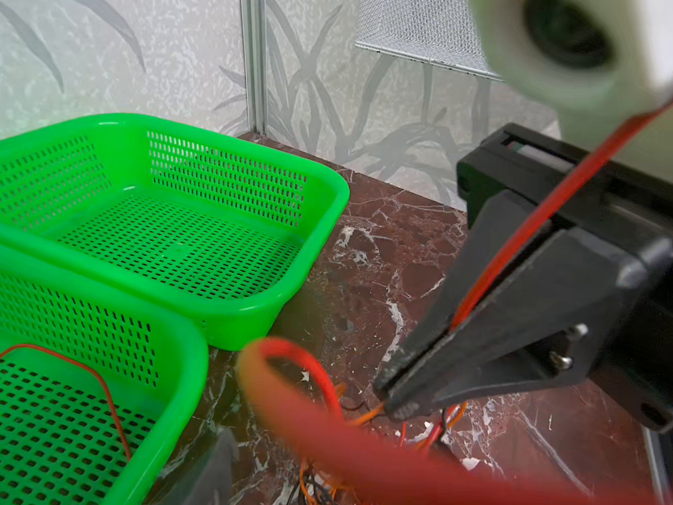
**Question:** To center the gripper on the green basket seen at (x=195, y=216), go left or right?
**Answer:** left

**Question:** Along the direction of approach, how far does the green basket seen at (x=195, y=216) lie ahead of the tips in m? Roughly is fine. Leave out the unit.
**Answer:** 0.38

